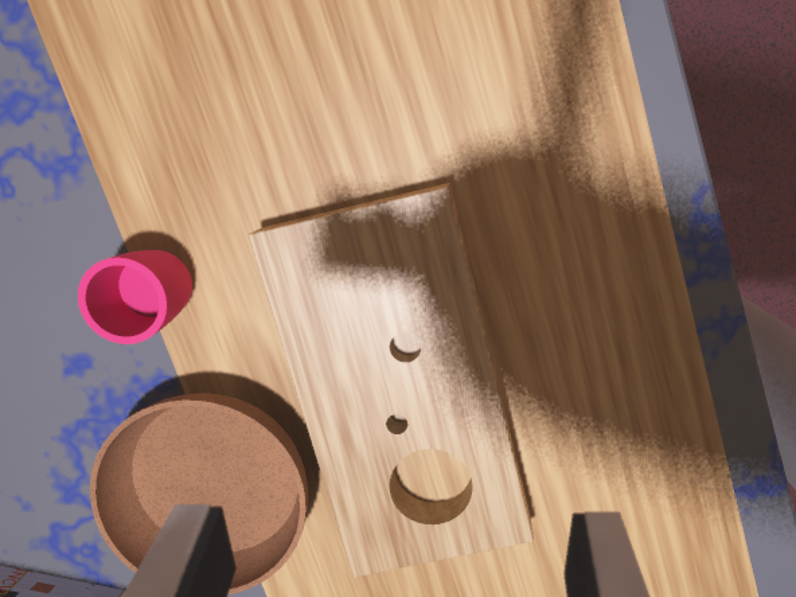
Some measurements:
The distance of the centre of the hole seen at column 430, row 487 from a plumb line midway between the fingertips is 3 in.
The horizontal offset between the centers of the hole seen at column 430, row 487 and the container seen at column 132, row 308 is 6 in.
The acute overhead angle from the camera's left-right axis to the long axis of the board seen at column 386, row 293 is 75 degrees.
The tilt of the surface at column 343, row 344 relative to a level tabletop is 0 degrees.
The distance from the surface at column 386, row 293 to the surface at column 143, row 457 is 6 in.
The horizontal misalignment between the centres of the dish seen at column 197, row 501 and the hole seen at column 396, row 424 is 4 in.
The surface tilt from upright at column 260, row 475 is 90 degrees.
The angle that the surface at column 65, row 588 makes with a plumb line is 0 degrees.
